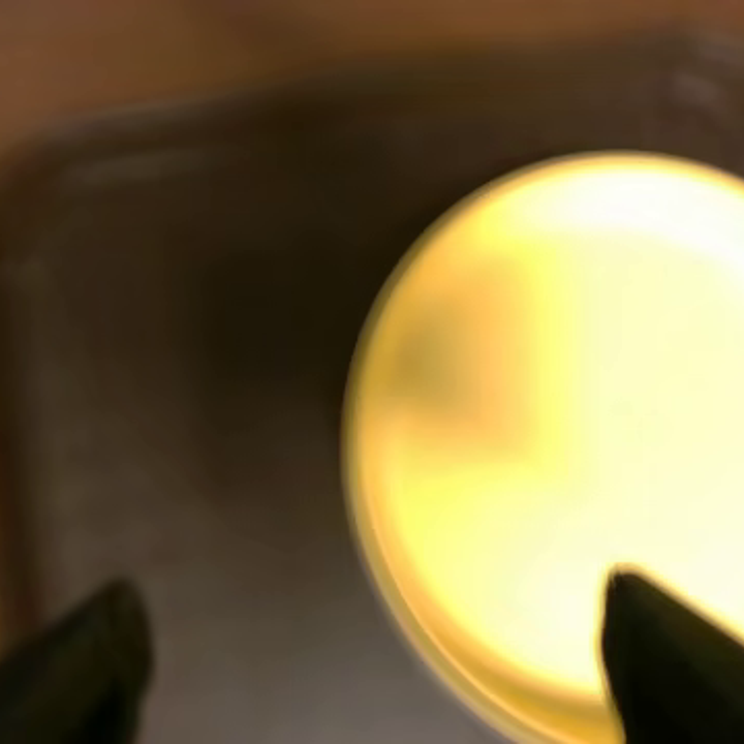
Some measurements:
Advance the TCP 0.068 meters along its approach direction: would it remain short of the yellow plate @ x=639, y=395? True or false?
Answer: True.
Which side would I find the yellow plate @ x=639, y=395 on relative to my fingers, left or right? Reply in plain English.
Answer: To grasp the yellow plate @ x=639, y=395, the jaws have to slide right.
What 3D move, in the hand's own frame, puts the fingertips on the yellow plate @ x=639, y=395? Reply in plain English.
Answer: In the gripper's own frame, the offset from the fingertips to the yellow plate @ x=639, y=395 is 0.095 meters right, 0.034 meters down and 0.130 meters forward.
